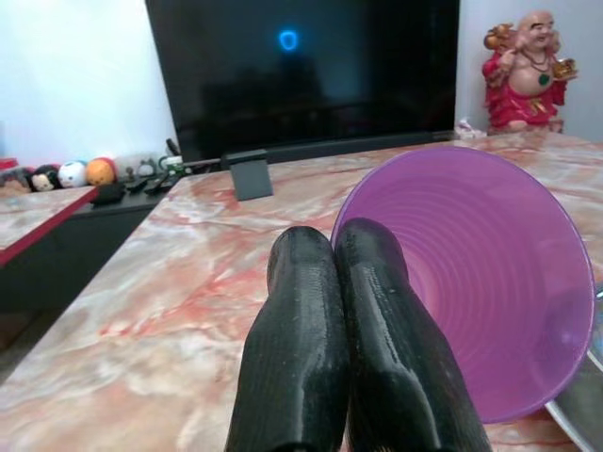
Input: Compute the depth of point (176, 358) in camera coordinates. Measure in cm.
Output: 31.1
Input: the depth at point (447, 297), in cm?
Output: 15.5
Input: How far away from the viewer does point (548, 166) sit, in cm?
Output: 62.9
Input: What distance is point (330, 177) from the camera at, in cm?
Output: 73.1
